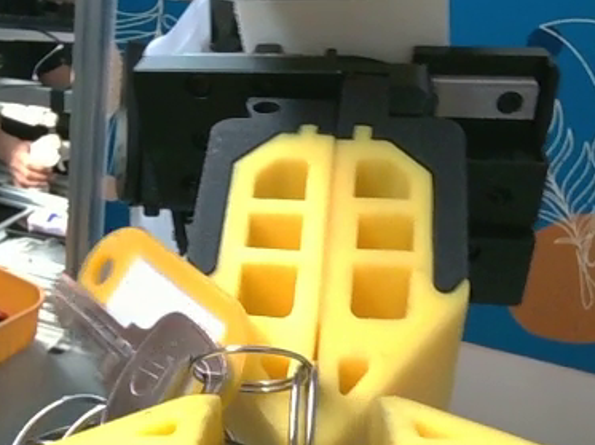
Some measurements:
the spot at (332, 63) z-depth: 15 cm.
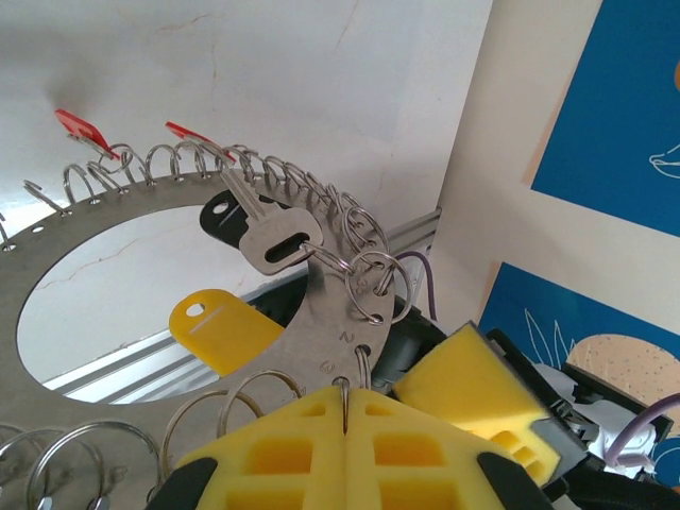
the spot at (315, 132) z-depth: 38 cm.
